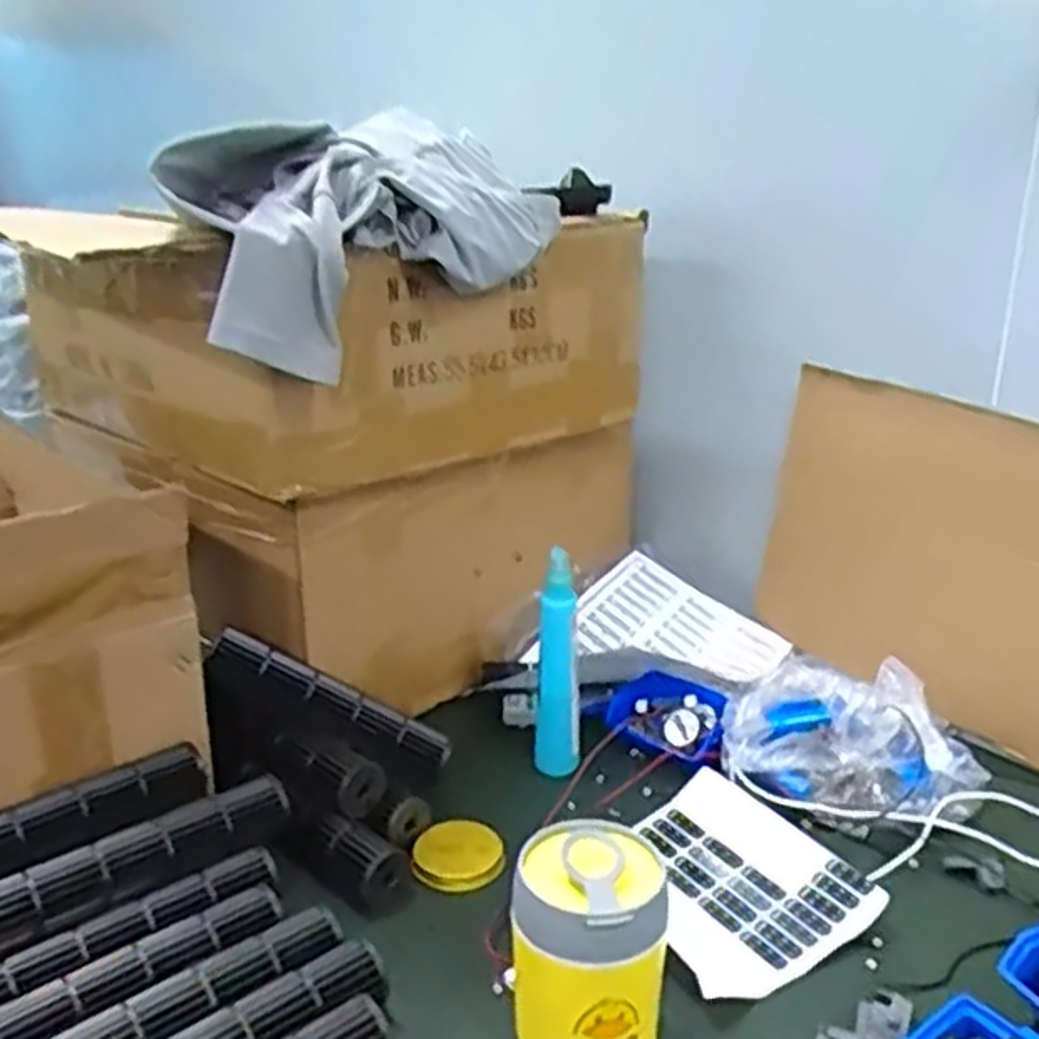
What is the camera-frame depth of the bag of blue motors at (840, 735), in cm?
86.0
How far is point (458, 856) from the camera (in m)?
0.793
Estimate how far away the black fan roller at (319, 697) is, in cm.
87.3
